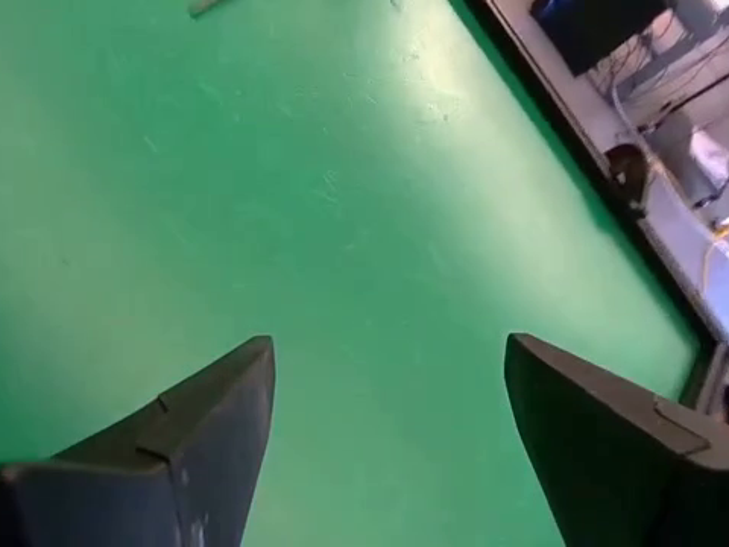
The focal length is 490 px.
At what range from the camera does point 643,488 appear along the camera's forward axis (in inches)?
2.65

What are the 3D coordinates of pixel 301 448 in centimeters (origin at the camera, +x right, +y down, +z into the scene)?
(-2.9, 8.2, 22.9)

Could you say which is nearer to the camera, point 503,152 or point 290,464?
point 290,464

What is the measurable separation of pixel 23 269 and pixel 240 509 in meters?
0.169

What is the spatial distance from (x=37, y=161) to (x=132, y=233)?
0.050 metres

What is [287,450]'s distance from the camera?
0.225 meters

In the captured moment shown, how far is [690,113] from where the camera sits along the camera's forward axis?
314.3 centimetres

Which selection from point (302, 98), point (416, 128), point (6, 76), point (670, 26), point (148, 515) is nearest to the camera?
point (148, 515)

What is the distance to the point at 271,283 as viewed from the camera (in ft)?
0.827

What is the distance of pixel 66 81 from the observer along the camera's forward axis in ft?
0.757

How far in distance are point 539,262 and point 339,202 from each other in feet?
0.590

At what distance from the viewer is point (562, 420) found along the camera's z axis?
0.086m

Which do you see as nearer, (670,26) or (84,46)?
(84,46)

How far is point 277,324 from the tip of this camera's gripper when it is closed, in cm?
14.6

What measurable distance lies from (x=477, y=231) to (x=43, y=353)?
276mm

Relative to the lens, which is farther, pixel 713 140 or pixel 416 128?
pixel 713 140

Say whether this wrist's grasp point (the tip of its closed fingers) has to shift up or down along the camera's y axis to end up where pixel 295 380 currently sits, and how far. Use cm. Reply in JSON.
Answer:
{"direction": "down", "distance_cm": 3.4}

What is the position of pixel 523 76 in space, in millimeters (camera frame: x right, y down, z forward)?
(158, -195, 488)

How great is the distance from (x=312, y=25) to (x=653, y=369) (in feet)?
1.270

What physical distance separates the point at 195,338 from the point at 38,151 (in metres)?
0.108

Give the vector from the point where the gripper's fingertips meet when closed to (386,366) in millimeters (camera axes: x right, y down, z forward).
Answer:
(4, 33, 163)

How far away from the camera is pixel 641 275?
466 mm

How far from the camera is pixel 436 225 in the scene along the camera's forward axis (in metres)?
0.337

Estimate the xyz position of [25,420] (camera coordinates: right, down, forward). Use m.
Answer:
(-0.125, 0.054, 0.176)

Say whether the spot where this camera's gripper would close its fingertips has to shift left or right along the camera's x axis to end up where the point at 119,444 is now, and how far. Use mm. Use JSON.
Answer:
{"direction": "left", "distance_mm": 37}

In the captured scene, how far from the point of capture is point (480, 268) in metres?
0.346

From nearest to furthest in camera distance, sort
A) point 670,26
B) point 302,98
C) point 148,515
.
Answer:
point 148,515, point 302,98, point 670,26
